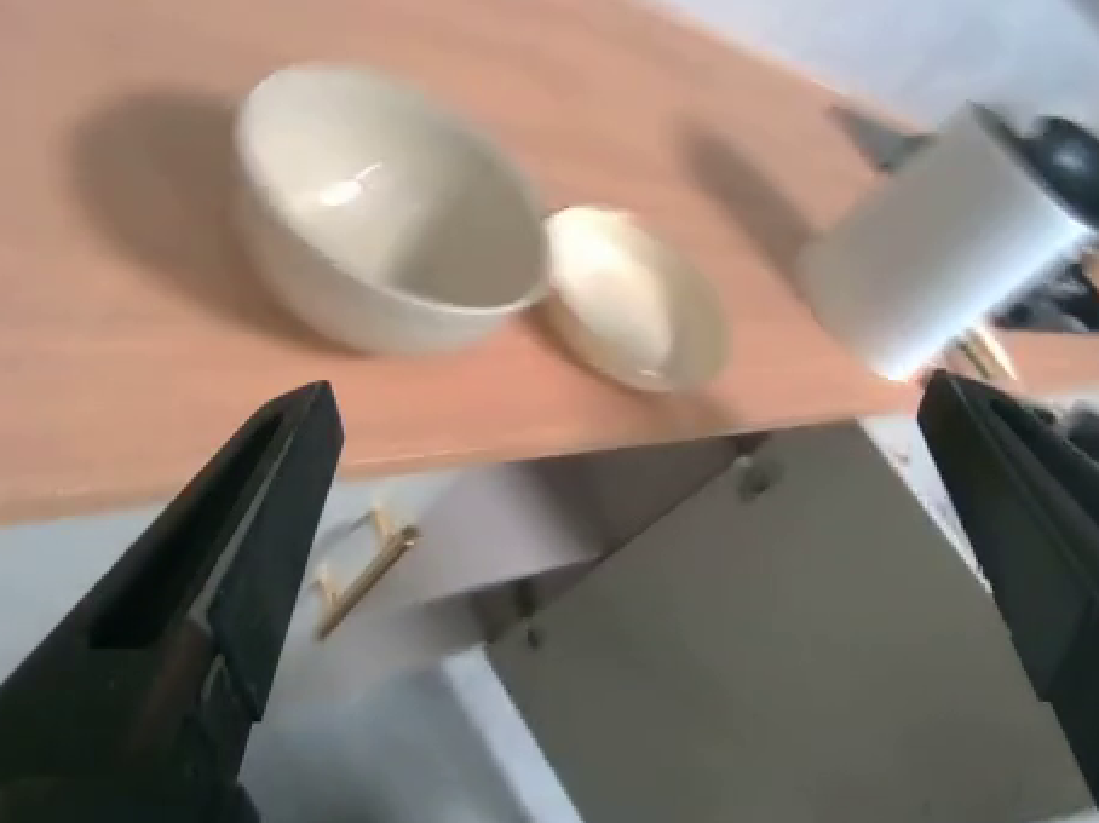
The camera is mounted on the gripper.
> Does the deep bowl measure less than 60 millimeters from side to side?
Nope.
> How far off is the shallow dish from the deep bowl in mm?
Around 193 millimeters, point to point.
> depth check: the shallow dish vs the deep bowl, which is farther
Farther: the shallow dish
